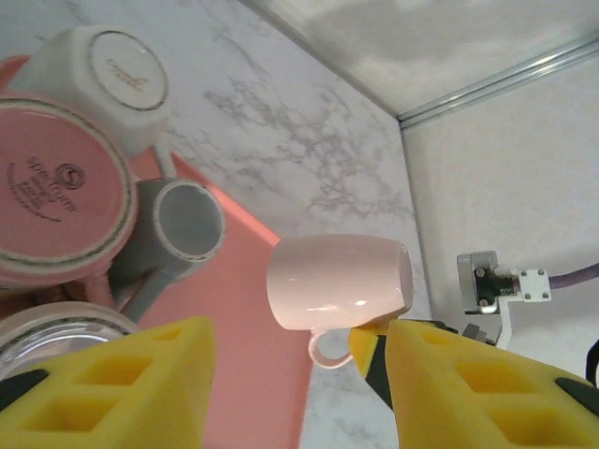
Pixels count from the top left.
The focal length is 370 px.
Q: Suppose a robot drags the pink mug located at column 67, row 187 a little to the left. Relative to the image, is that toward the centre or away from the centre?
A: away from the centre
Q: When the gripper slides sideways to push the pink mug located at column 67, row 187, which side of the gripper trails, left or right, from the camera's view?
A: right
Q: Which way, left or right, is the wrong direction to pan the camera to centre the white mug located at column 98, row 69?
A: right
